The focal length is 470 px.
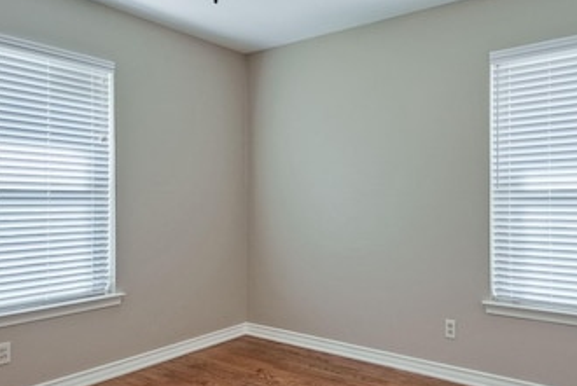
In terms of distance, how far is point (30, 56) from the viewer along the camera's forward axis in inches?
125

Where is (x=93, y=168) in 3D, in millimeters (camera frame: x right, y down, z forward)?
(-1295, -165, 3454)

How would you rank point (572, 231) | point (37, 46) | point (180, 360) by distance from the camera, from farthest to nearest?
1. point (180, 360)
2. point (37, 46)
3. point (572, 231)

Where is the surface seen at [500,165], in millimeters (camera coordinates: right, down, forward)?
(1372, -180, 2839)

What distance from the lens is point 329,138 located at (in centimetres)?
380

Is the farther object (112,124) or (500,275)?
(112,124)

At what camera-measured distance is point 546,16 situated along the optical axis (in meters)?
2.65

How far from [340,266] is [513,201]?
4.79ft

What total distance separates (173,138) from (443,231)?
2.20 m

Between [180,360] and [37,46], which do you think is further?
[180,360]

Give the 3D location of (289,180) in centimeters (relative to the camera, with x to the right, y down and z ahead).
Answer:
(4, -10, 411)

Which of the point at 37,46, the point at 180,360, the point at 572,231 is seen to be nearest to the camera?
the point at 572,231

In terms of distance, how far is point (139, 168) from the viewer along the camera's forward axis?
12.0ft

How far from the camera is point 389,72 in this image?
3.41 meters

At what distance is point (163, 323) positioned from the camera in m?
3.78

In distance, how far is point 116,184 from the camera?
354 cm

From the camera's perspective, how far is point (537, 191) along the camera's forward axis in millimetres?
2690

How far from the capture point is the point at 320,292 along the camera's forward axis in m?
3.84

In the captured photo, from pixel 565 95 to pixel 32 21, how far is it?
3262 millimetres

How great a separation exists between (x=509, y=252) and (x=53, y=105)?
3.06 m

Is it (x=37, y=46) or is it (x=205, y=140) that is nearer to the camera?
(x=37, y=46)

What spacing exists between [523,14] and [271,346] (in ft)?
10.3

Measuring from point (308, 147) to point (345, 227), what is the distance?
0.76 meters
